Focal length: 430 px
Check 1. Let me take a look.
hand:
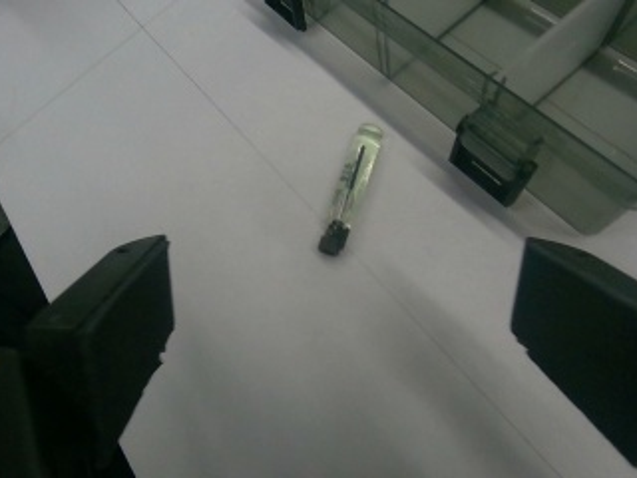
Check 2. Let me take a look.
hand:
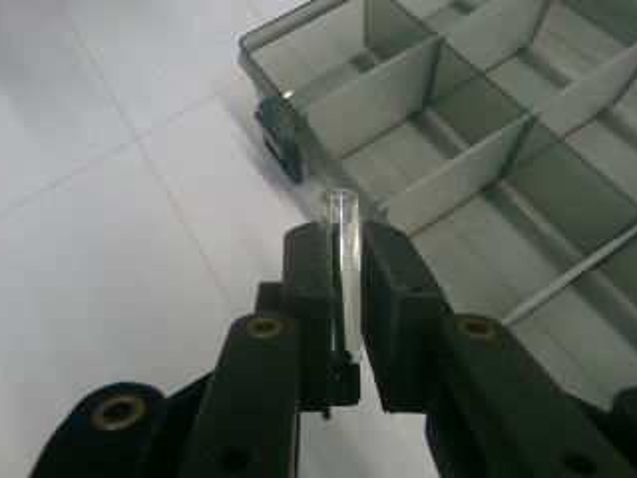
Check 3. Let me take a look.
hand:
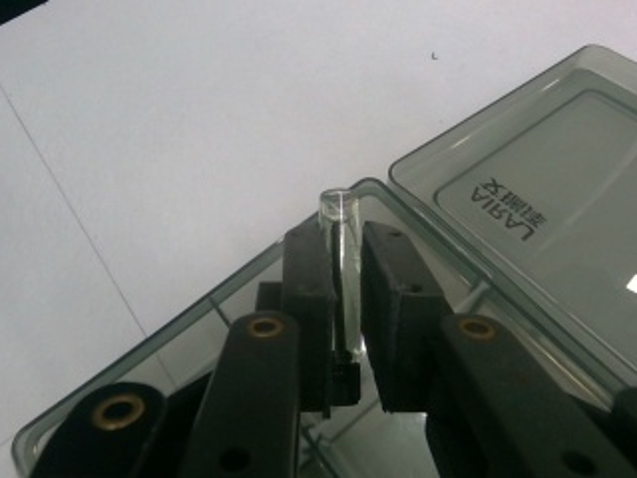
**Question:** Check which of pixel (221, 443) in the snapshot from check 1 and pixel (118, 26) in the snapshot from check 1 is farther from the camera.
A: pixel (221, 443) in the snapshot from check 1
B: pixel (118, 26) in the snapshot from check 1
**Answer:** B

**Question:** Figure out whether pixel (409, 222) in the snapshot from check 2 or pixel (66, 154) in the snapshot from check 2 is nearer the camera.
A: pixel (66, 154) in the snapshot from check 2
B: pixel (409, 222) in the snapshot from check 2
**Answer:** B

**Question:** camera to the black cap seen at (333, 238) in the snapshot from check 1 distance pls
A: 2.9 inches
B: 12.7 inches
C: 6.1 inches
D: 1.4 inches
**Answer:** C

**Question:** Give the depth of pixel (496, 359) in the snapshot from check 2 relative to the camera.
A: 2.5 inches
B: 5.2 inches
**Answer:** A

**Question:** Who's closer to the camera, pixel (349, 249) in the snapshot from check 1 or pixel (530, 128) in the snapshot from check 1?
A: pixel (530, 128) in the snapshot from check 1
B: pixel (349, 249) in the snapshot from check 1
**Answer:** A

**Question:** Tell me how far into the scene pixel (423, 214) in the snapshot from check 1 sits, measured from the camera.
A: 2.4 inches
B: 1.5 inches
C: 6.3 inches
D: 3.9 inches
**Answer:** C

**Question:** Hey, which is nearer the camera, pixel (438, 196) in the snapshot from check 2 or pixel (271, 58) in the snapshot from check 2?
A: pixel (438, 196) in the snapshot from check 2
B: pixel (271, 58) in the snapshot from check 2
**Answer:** A

